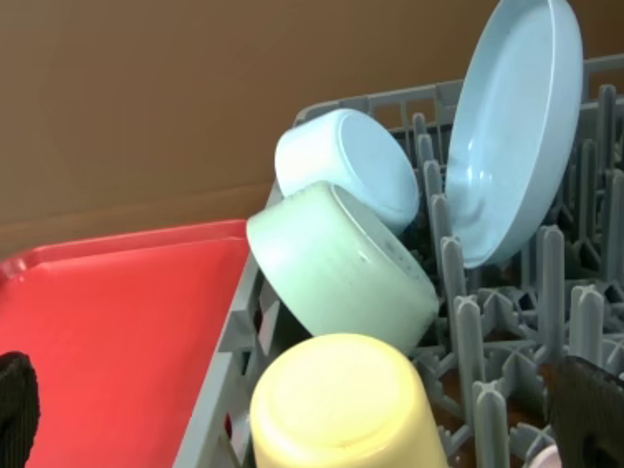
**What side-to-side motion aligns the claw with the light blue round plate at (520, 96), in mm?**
Right by 157 millimeters

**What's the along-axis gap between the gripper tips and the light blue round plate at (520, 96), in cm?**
Approximately 29.4 centimeters

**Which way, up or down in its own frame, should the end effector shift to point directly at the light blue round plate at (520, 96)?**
Down

